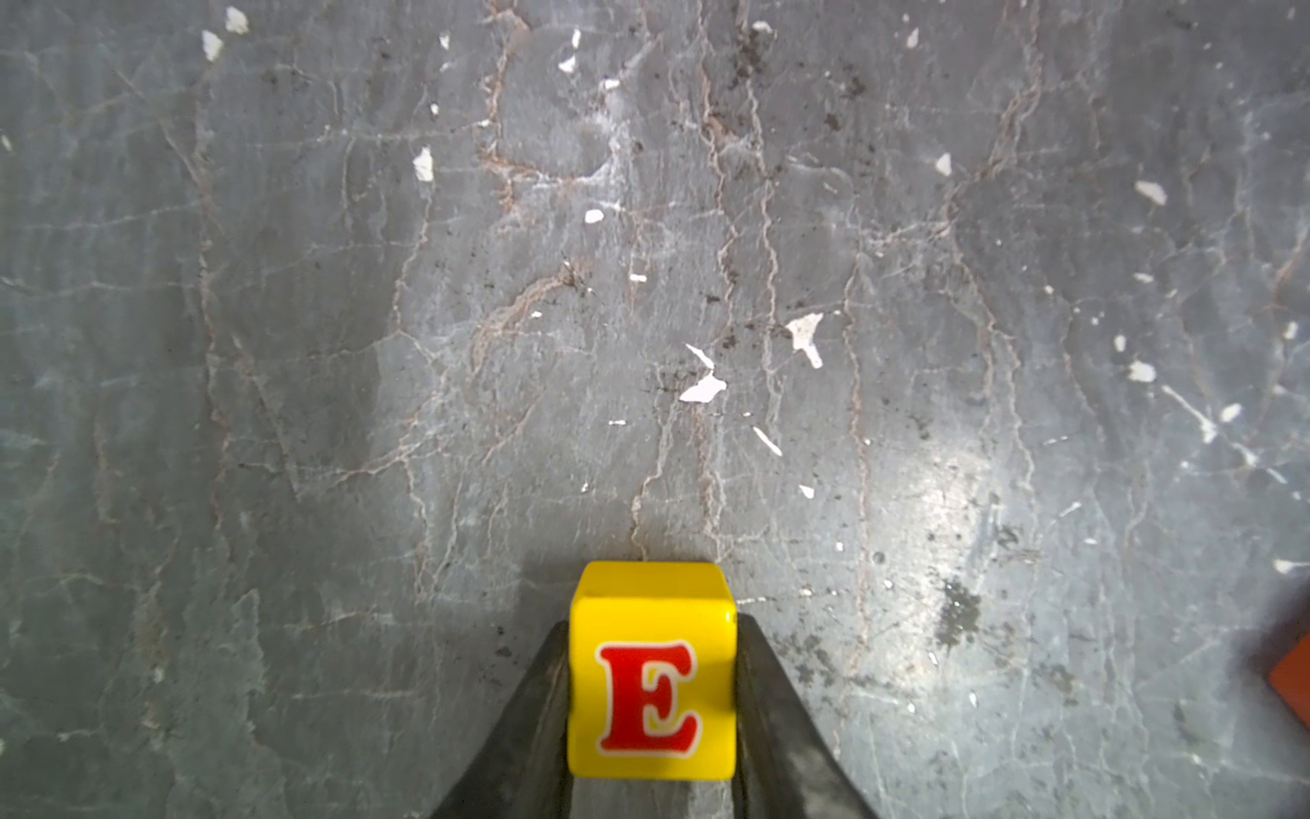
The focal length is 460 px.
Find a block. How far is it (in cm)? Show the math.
Pixel: (652, 615)
Edges: (570, 669), (734, 672)
Apparent size = √((734 - 570)² + (672 - 669)²) = 164 px
Real size ≈ 2.7 cm
Distance = focal length × real size / apparent size = 460 × 2.7 / 164 = 7.6 cm
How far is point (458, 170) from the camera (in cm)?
9.6
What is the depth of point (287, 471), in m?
0.095
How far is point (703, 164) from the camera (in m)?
0.097
